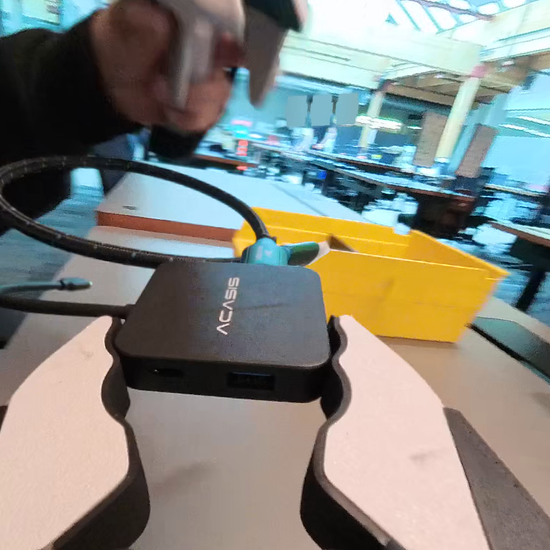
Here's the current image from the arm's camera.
Operator: please estimate depth for point x=278, y=386
I need it in centimeters.
Robot: roughly 10.3 centimetres
Operator: Can you tell how far point x=393, y=375 is from the camera in centimeters?
Robot: roughly 10.0 centimetres
Operator: Camera distance of point x=228, y=475 in centimeters?
Robot: roughly 23.8 centimetres
Operator: What's the depth of point x=298, y=20 in this frame in centimeters?
Robot: roughly 19.7 centimetres
